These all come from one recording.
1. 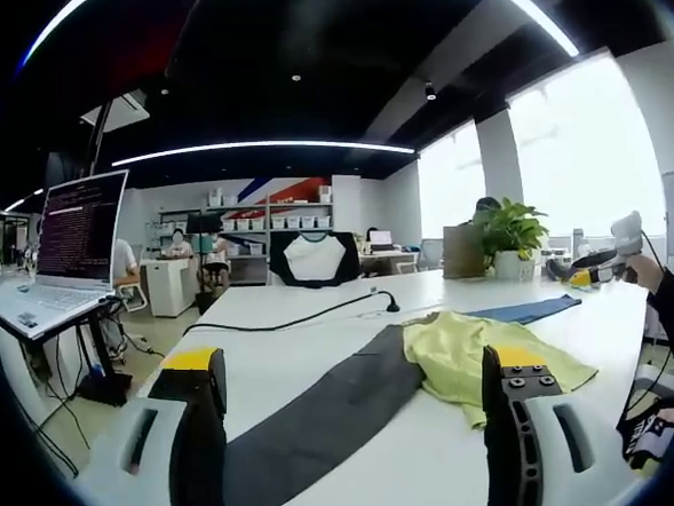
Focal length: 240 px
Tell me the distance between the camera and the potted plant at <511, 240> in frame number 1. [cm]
82 cm.
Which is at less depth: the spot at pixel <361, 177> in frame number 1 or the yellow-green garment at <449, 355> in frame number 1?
The yellow-green garment at <449, 355> in frame number 1.
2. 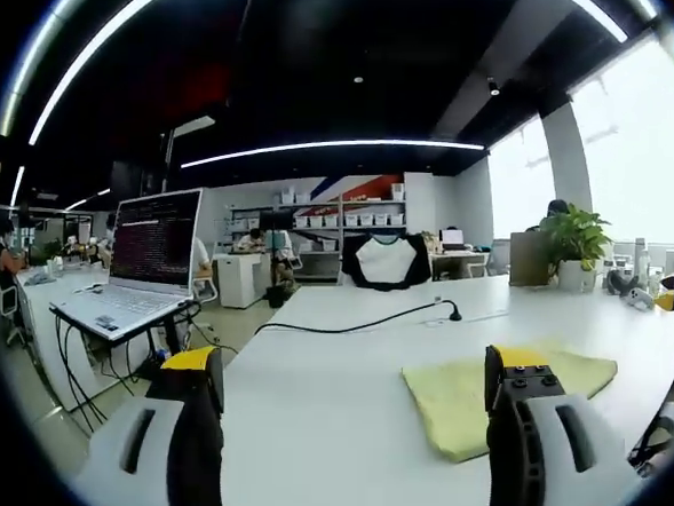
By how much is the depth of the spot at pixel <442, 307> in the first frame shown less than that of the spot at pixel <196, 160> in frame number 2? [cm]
328 cm.
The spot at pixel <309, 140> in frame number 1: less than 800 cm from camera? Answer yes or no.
Yes.
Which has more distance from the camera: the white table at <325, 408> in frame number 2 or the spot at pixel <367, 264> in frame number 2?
The spot at pixel <367, 264> in frame number 2.
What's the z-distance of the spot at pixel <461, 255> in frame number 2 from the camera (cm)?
294 cm.
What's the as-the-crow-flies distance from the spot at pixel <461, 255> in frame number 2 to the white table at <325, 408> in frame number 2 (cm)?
315 cm.
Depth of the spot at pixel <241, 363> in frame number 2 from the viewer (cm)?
41 cm.
